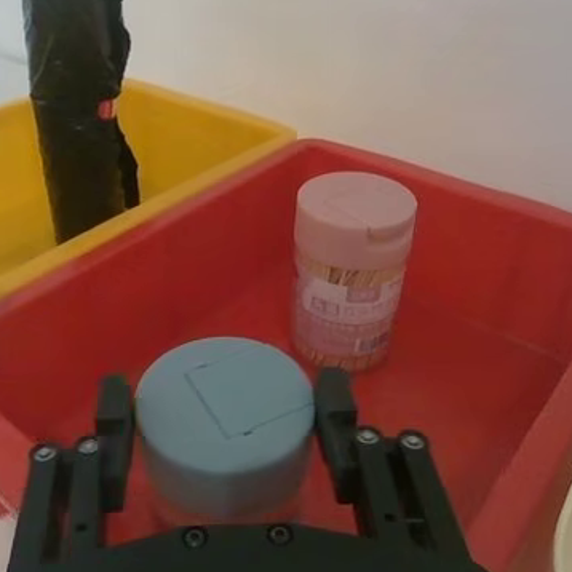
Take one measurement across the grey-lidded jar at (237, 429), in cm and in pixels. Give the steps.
True span ≈ 4.4 cm
Opposite edges: (139, 429), (312, 429)
Span in pixels = 312 − 139 = 173 px
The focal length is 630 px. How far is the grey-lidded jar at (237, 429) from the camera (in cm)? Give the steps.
Distance from the camera = focal length × true span / span in pixels = 630 × 4.4 / 173 = 16.0 cm
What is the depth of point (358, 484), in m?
0.145
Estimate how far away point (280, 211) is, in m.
0.338
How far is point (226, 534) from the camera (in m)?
0.112
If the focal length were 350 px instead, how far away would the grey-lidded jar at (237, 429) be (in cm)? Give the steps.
Distance from the camera = focal length × true span / span in pixels = 350 × 4.4 / 173 = 8.9 cm
